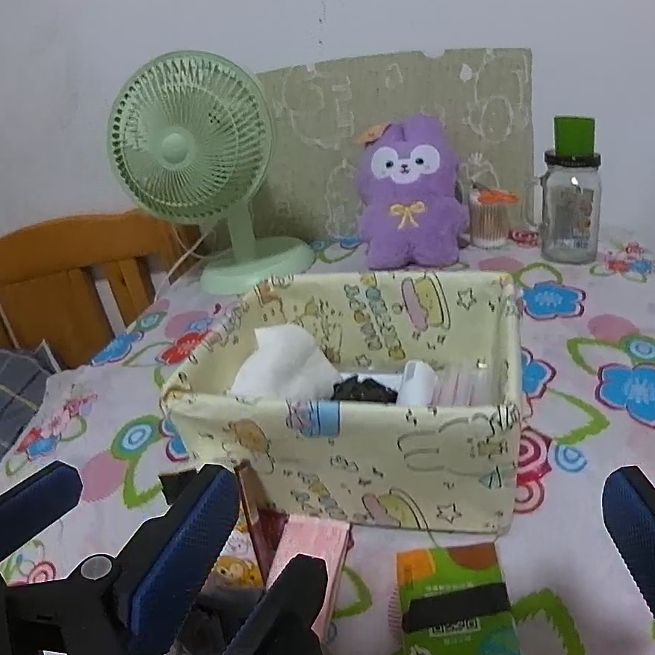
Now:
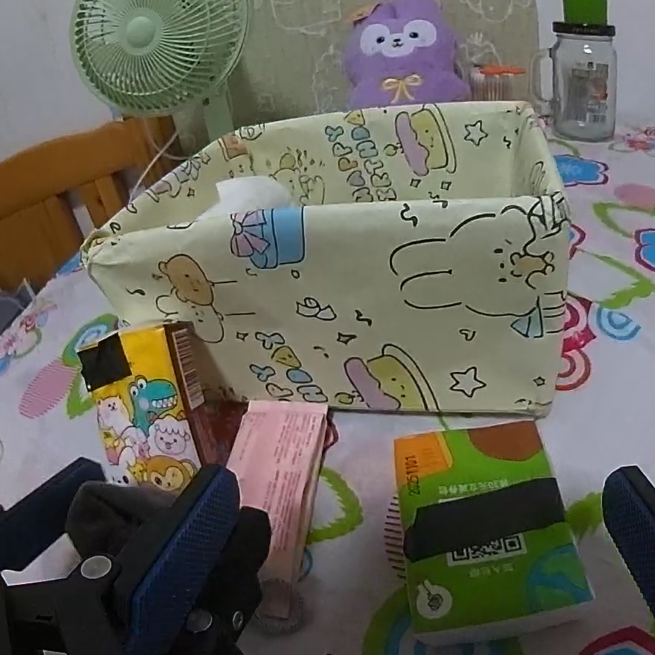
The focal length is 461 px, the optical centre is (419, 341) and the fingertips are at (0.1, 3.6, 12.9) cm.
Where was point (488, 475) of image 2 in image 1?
[459, 579]
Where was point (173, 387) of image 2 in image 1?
[239, 509]
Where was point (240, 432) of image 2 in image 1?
[283, 537]
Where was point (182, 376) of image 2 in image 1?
[246, 502]
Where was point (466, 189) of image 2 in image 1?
[457, 343]
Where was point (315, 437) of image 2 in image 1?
[340, 546]
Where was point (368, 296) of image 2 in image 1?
[381, 460]
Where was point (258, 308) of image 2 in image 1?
[301, 458]
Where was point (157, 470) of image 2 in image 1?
[223, 565]
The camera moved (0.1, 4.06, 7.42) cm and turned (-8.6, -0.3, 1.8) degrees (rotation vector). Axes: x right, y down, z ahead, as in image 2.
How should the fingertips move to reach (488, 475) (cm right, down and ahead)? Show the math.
In image 1: (459, 579)
Lens distortion: too large to triangulate
Depth ≈ 14.5 cm
Right of the camera ≈ 2.2 cm
Down from the camera ≈ 4.4 cm
From the fingertips = (right, down, depth) - fingertips = (2.2, 4.4, 14.5) - (0.1, 3.6, 12.9) = (2.1, 0.8, 1.6) cm
Between the fingers? maybe
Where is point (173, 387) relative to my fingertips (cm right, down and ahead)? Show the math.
In image 1: (239, 509)
Lens distortion: significant, but it mostly cancels in the depth
Corrected for the turn = (239, 509) rotated by (8.6, 0.3, -1.8) degrees = (253, 439)
Shift in x = 253 - 173 = 80 px
Pixels from centre = 253 - 419 = -166 px
Depth = (focal length * move right - pixels from centre * move ahead) / shift = (461 * 0.1 - (-166) * 7.42) / 80 = (46.1 - (-1231.72)) / 80 = 1277.82 / 80 = 16.0 cm
Right of the camera ≈ -9.6 cm
Down from the camera ≈ 1.8 cm
From the fingertips = (right, down, depth) - fingertips = (-9.6, 1.8, 16.0) - (0.1, 3.6, 12.9) = (-9.7, -1.8, 3.1) cm
Between the fingers? no
